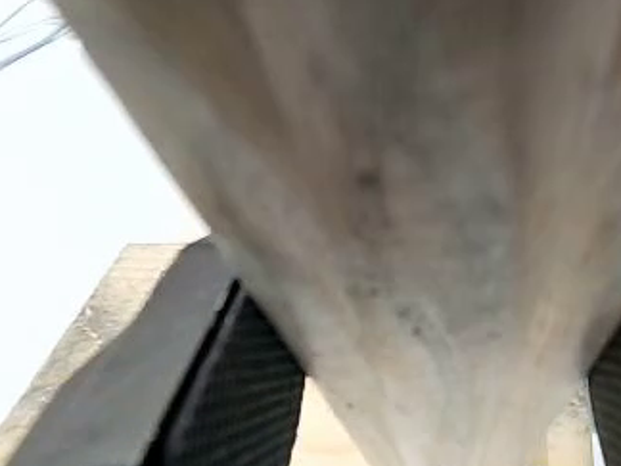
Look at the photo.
In this image, the depth of pixel 374,413 is roughly 8.6 cm.
The segment joining pixel 326,179 and pixel 357,353 has a length of 2.8 cm.
In camera coordinates, pixel 64,213 has a depth of 37.3 cm.
